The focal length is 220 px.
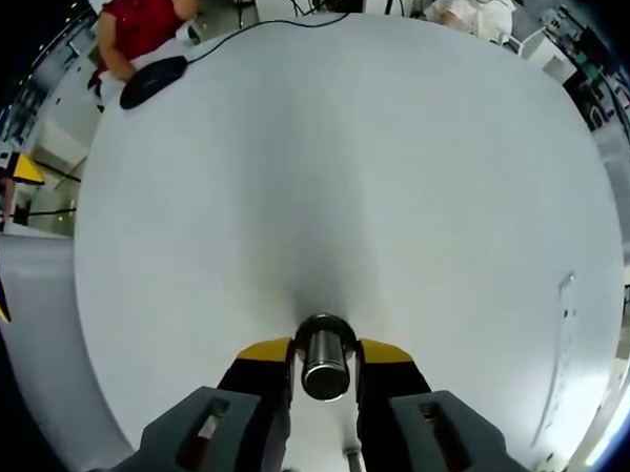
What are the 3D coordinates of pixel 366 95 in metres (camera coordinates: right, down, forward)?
(0.047, -0.129, 0.171)

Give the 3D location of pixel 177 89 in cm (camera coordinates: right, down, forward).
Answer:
(-16.5, -17.8, 18.7)

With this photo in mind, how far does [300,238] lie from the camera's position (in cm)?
15.0

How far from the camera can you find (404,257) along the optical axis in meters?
0.14

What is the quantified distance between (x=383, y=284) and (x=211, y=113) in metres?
0.21

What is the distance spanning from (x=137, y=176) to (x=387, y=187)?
0.770ft

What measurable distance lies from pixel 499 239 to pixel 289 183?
18.1 centimetres

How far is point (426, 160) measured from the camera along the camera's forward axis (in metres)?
0.16

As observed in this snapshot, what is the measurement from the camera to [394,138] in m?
0.16

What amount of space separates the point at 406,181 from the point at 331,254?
0.08 m

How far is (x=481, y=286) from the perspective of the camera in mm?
139

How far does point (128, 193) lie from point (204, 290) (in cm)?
13.7

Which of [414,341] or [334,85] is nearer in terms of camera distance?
[414,341]

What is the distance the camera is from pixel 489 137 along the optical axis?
0.16 meters

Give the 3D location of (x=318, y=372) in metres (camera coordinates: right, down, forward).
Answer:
(0.001, 0.050, 0.071)

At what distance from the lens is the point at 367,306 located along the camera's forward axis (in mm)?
140

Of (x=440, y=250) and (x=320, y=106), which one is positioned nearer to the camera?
(x=440, y=250)

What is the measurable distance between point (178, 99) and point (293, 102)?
0.467ft

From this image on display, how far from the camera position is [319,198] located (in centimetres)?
15.5

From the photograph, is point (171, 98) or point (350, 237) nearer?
point (350, 237)

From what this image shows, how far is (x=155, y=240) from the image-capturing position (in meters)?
0.15
